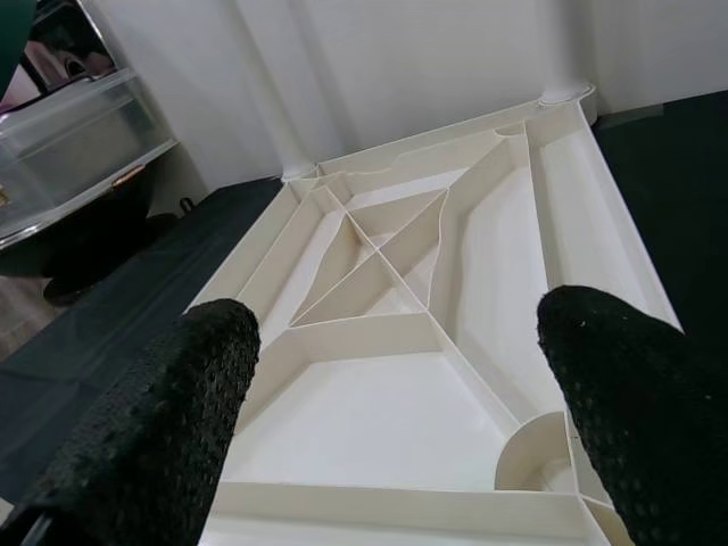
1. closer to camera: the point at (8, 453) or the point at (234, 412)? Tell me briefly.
The point at (234, 412), it seems.
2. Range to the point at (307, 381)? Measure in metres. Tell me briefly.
0.290m or so.
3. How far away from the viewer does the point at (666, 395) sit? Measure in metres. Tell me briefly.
It's roughly 0.065m from the lens.
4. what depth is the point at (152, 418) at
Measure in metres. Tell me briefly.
Around 0.063m.
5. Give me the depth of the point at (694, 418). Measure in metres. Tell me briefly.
It's 0.061m away.
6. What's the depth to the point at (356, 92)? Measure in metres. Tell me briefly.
Maybe 0.606m.
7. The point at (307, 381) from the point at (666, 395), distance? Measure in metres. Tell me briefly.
approx 0.244m
